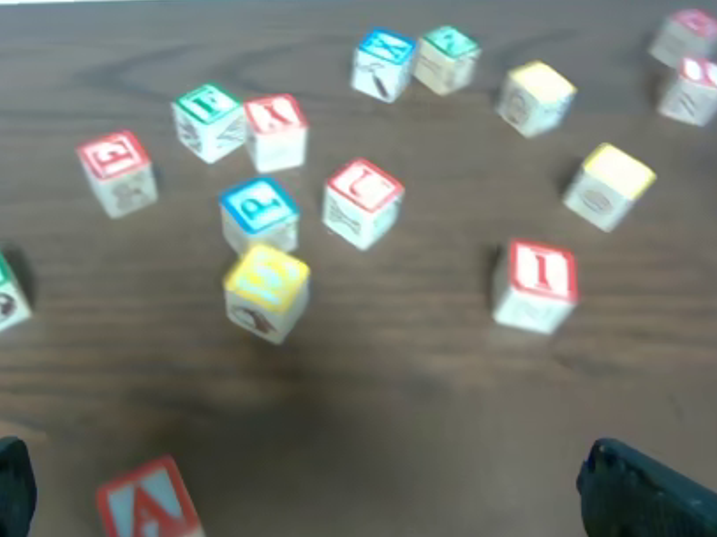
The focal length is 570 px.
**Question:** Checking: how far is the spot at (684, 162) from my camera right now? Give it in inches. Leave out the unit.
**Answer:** 15.5

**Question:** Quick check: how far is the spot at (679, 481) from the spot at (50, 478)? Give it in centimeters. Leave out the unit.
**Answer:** 23.5

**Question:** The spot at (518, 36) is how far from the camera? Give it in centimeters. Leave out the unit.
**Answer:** 46.6

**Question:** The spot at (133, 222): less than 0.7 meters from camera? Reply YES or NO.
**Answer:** YES

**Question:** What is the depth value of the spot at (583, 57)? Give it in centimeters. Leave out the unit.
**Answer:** 45.6

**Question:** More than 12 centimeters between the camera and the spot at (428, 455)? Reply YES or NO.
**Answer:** YES

